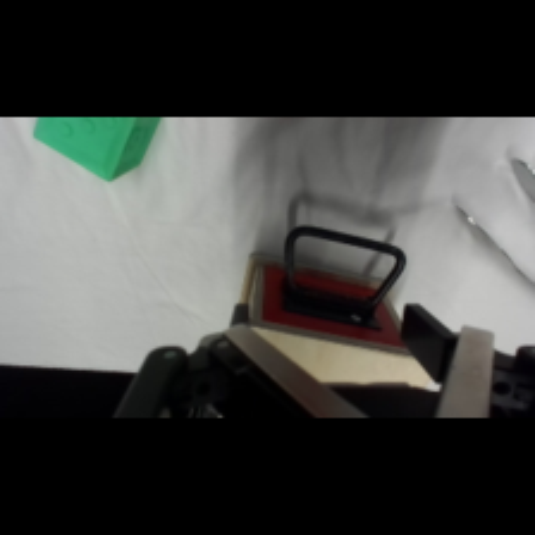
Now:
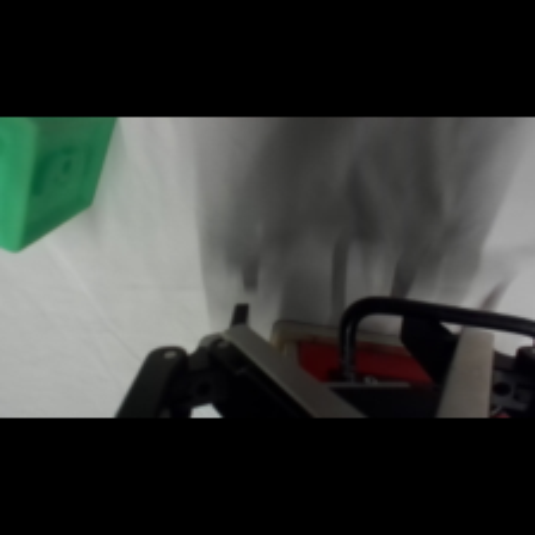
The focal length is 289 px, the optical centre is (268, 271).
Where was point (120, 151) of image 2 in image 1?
[161, 133]
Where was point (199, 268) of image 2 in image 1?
[203, 211]
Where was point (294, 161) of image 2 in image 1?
[264, 145]
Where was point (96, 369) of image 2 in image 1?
[125, 286]
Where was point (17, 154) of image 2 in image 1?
[121, 128]
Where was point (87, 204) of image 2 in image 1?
[138, 163]
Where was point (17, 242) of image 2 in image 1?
[111, 176]
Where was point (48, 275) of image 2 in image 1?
[103, 212]
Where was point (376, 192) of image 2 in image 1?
[312, 167]
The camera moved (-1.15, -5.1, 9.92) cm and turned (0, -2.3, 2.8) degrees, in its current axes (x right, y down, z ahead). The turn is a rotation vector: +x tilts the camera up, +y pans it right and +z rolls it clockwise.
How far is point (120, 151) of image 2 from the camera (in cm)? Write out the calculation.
Same point in image 1: (161, 133)
Lens distortion: small
Corrected for the turn = (161, 133) rotated by (0, 2.3, -2.8) degrees = (168, 140)
Parallax in x = 168 - 120 = 48 px
Pixels from centre = 168 - 268 = -100 px
Depth = (focal length · move right - pixels from centre · move ahead) / parallax = (289 · (-1.15) - (-100) · 9.92) / 48 = (-332.35 - (-992)) / 48 = 659.65 / 48 = 13.7 cm
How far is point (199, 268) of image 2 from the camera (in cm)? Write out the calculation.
Same point in image 1: (203, 211)
Lens distortion: small
Corrected for the turn = (203, 211) rotated by (0, 2.3, -2.8) degrees = (212, 214)
Parallax in y = 214 - 268 = -54 px
Pixels from centre = 214 - 271 = -57 px
Depth = (focal length · move down - pixels from centre · move ahead) / parallax = (289 · (-5.1) - (-57) · 9.92) / (-54) = (-1473.9 - (-565.44)) / (-54) = -908.46 / (-54) = 16.8 cm
